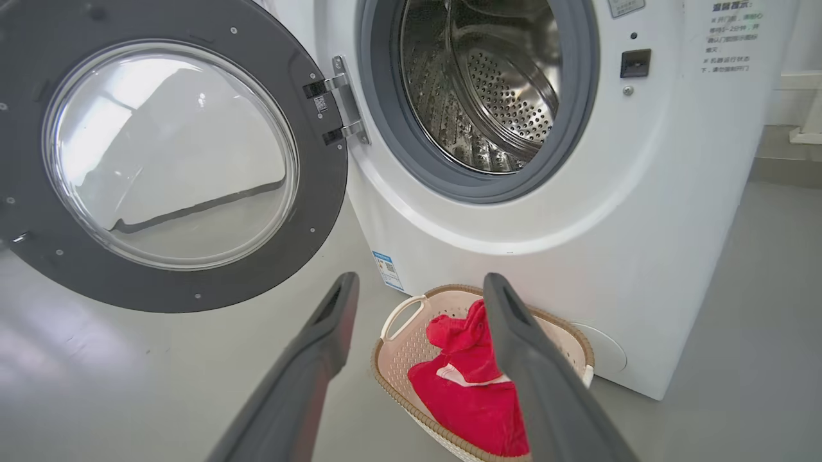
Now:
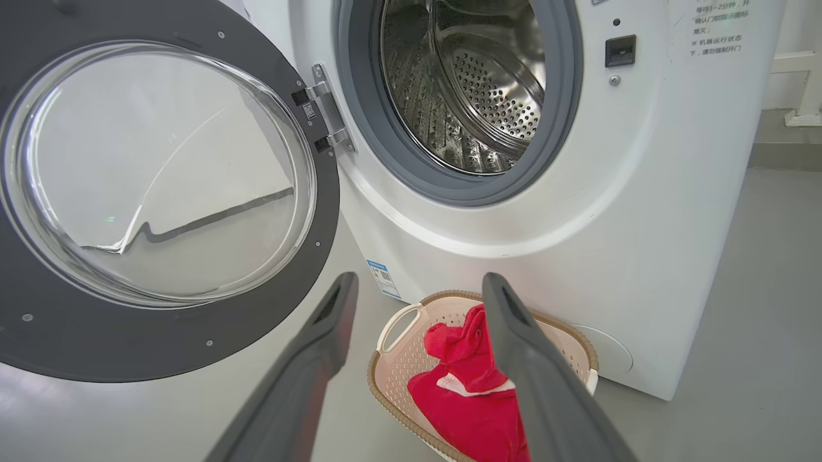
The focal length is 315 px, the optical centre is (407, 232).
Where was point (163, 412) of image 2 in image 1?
[166, 389]
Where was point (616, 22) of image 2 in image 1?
[633, 35]
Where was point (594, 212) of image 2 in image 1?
[600, 215]
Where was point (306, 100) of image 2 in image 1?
[319, 92]
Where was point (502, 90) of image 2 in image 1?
[514, 91]
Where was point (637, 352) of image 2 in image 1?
[631, 352]
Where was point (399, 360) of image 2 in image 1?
[401, 349]
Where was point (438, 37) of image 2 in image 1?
[454, 35]
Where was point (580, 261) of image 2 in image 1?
[582, 261]
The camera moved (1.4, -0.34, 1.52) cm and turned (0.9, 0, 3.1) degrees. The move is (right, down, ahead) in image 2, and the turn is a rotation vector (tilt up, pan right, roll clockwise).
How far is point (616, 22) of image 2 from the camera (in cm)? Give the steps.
In image 1: (633, 35)
Lens distortion: too large to triangulate
Estimated depth: about 24.0 cm
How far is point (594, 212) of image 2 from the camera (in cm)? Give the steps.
In image 1: (600, 215)
Lens distortion: small
Without the rotation = (600, 215) rotated by (-0.9, 0, -3.1) degrees = (599, 210)
Shift in x = 599 - 594 = 5 px, too small to triangulate
Estimated depth: about 32.5 cm
